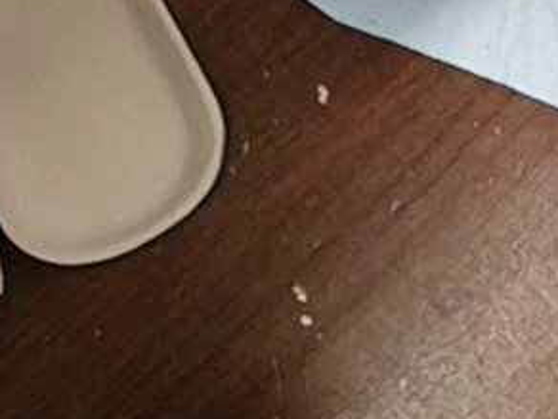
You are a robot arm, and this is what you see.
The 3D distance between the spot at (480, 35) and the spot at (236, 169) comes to 77 millimetres.
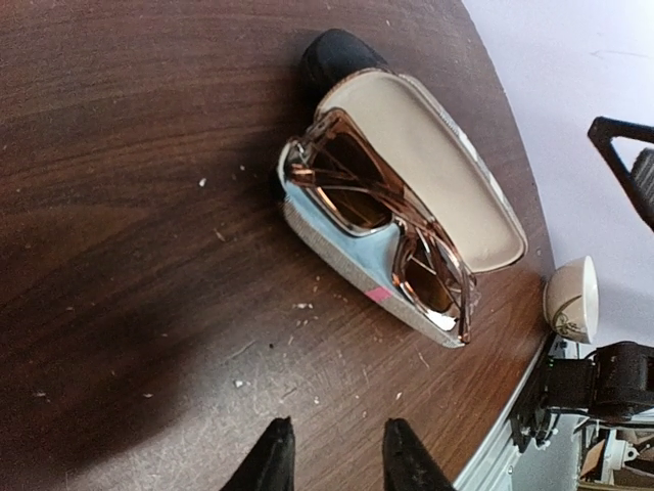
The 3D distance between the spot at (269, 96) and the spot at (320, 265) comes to 95 millimetres.
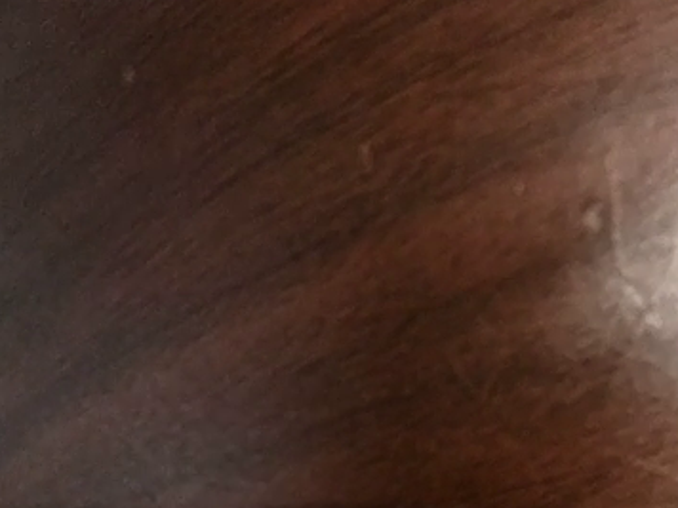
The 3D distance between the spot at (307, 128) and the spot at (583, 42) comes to 31 millimetres.
